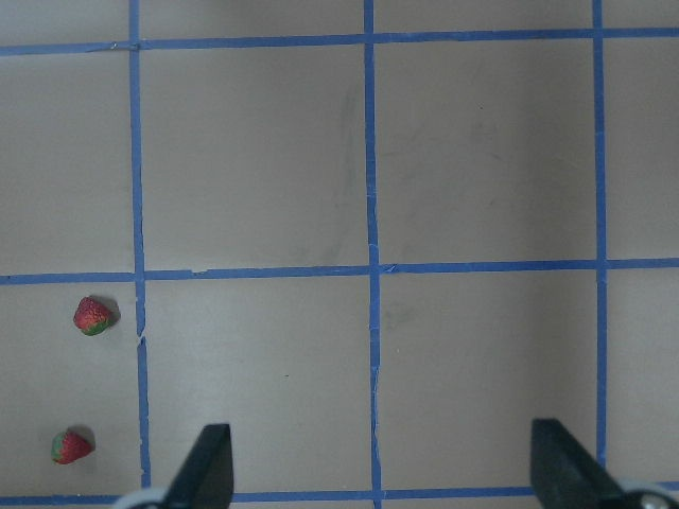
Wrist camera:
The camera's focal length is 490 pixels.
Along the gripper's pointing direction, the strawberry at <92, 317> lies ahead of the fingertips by 32 centimeters.
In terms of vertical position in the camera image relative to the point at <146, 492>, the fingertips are further up.
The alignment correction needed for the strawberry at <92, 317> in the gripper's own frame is 26 centimeters left and 4 centimeters down.
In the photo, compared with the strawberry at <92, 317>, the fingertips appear lower.
